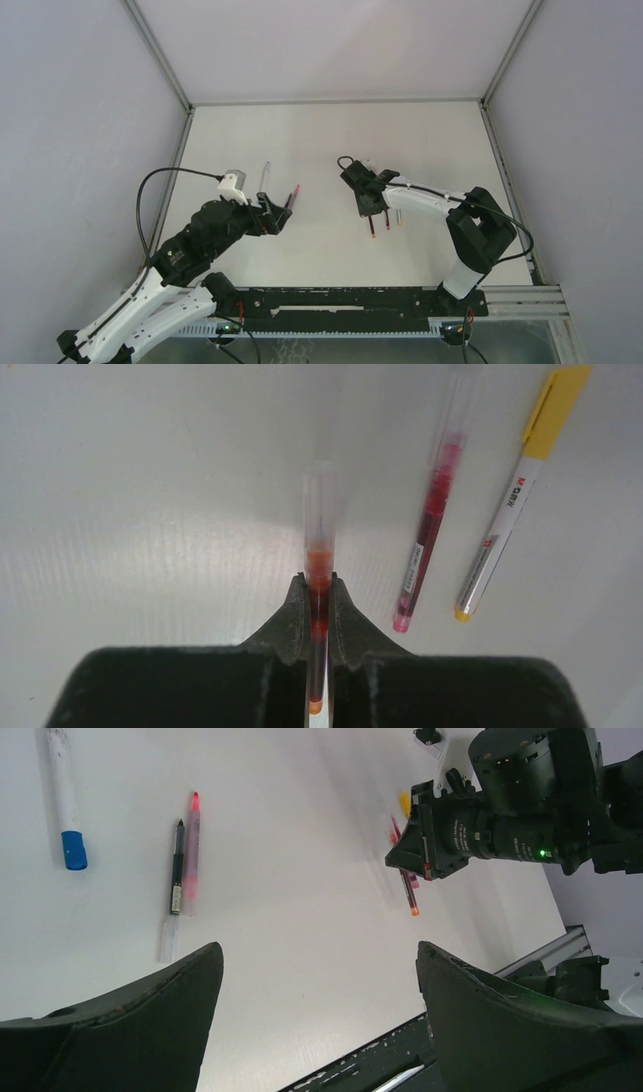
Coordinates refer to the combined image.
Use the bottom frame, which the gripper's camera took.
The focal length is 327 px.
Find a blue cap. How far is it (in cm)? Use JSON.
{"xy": [73, 848], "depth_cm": 28.5}
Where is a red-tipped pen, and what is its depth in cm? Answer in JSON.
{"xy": [192, 848], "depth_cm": 34.0}
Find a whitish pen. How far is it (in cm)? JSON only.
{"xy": [60, 781], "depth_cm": 29.3}
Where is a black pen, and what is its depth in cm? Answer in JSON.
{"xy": [176, 872], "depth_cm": 32.8}
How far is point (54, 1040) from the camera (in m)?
0.056
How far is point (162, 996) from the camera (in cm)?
9.2
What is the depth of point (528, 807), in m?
0.236
